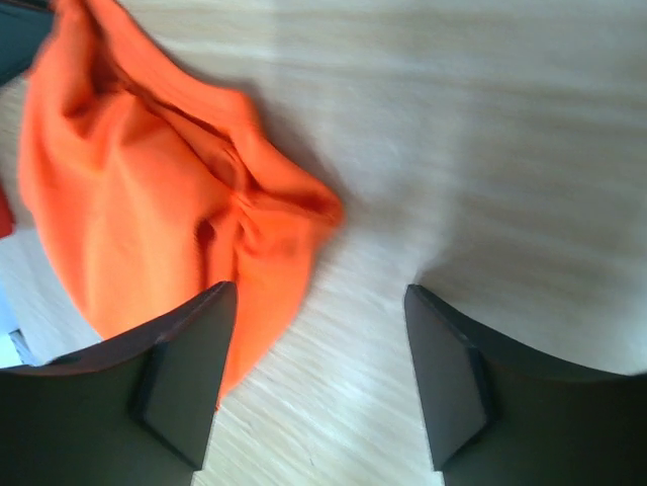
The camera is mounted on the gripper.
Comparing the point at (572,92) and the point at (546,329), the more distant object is the point at (546,329).
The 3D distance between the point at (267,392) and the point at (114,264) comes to 4.7 inches.
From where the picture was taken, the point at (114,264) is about 8.4 inches away.
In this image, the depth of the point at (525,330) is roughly 5.2 inches.
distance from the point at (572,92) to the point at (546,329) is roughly 2.8 inches
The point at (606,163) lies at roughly 3.9 inches from the camera.
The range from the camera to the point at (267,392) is 9.8 inches.
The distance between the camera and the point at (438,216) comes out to 5.3 inches.
